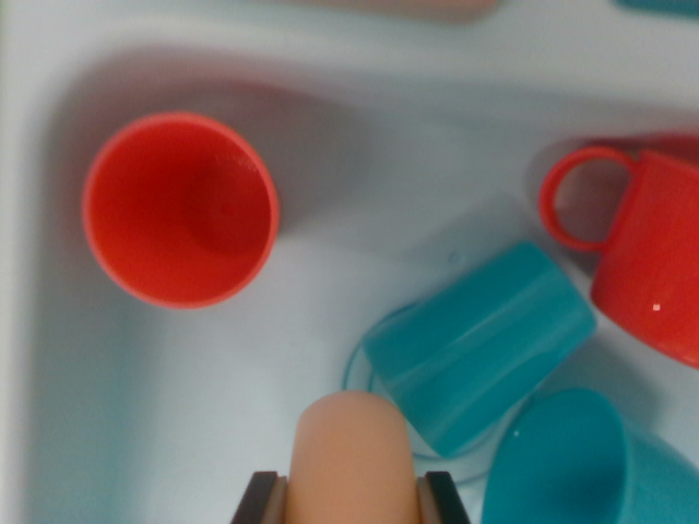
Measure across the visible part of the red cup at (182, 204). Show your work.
Physical span ≈ 4.1 cm
Edge pixels: (137, 296), (223, 124)
Span in the image = √((223 - 137)² + (296 - 124)²) = 192 px
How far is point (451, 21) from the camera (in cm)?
12.4
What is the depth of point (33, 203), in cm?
13.7
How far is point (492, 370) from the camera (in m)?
0.171
